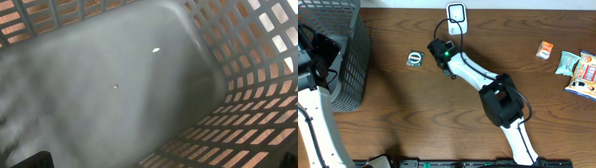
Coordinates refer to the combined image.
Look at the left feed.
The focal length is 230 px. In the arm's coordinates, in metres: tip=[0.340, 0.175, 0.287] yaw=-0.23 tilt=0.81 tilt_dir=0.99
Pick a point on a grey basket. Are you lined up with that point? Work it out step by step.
Grey basket: at (278, 60)
Going straight down, the gripper lands at: (99, 155)
Error right in the image ≈ 0.233 m
Error up in the image ≈ 0.137 m
Image right, in the arm's axes = (cos(yaw), sin(yaw)) = (cos(-0.23), sin(-0.23)) = (0.974, -0.228)
Image up, in the arm's axes = (-sin(yaw), cos(yaw)) = (0.228, 0.974)
Move = error right × image right + error up × image up = 0.233 × (0.974, -0.228) + 0.137 × (0.228, 0.974) = (0.258, 0.080) m
New position = tip + move = (0.340, 0.175) + (0.258, 0.080) = (0.598, 0.255) m
Length of the move = √(0.258² + 0.080²) = 0.270 m
Lined up (within 0.02 m)? 0.270 ≥ 0.02, so no
